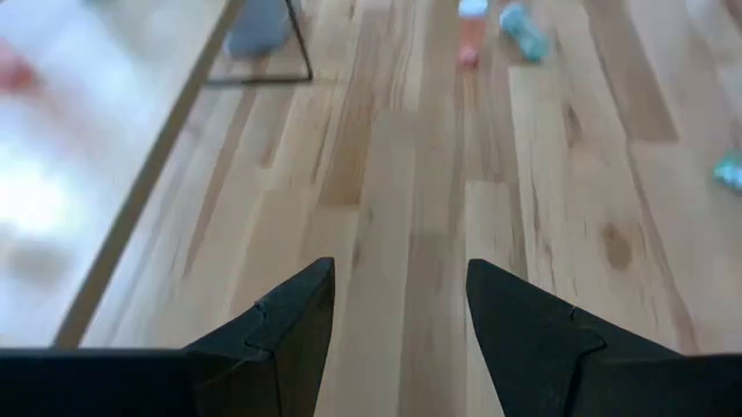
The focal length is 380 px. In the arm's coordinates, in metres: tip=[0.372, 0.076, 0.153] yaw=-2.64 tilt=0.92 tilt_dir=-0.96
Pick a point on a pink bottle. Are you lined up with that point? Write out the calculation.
Pink bottle: pixel (467, 58)
Where the gripper would land, going straight down: (425, 372)
Offset right in the picture ~ 0.067 m
Offset up in the picture ~ 0.304 m
Picture right, in the arm's axes = (cos(yaw), sin(yaw)) = (cos(-2.64), sin(-2.64)) = (-0.877, -0.481)
Picture up, in the arm's axes = (-sin(yaw), cos(yaw)) = (0.481, -0.877)
Move = offset right * picture right + offset up * picture up = 0.067 * (-0.877, -0.481) + 0.304 * (0.481, -0.877) = (0.087, -0.299) m
Goal = tip + move = (0.372, 0.076) + (0.087, -0.299) = (0.459, -0.223) m
Length of the move = sqrt(0.087**2 + (-0.299)**2) = 0.311 m
Lined up (within 0.02 m)? 0.311 >= 0.02, so no
